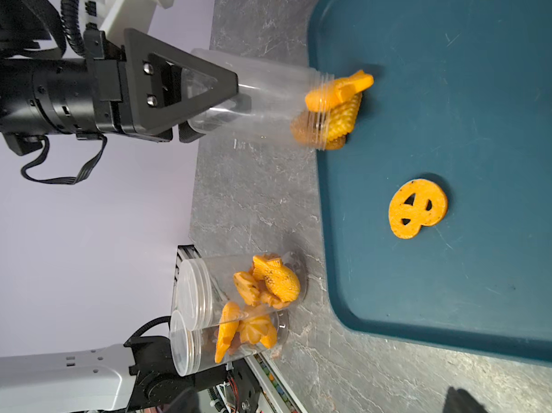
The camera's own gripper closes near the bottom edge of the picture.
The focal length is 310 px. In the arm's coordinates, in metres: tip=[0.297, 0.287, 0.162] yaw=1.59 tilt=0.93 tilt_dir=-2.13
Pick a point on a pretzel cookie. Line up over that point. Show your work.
Pretzel cookie: at (418, 207)
Going straight down, the gripper lands at: (501, 321)
Error right in the picture: about -0.055 m
Error up in the picture: about 0.069 m
Picture right, in the arm's axes = (cos(yaw), sin(yaw)) = (cos(1.59), sin(1.59)) = (-0.019, 1.000)
Picture up, in the arm's axes = (-sin(yaw), cos(yaw)) = (-1.000, -0.019)
Move = error right * picture right + error up * picture up = -0.055 * (-0.019, 1.000) + 0.069 * (-1.000, -0.019) = (-0.068, -0.056) m
Goal = tip + move = (0.297, 0.287) + (-0.068, -0.056) = (0.229, 0.231) m
Length of the move = sqrt((-0.068)^2 + (-0.056)^2) = 0.088 m
Lined up to begin with (within 0.02 m)? 0.088 >= 0.02, so no
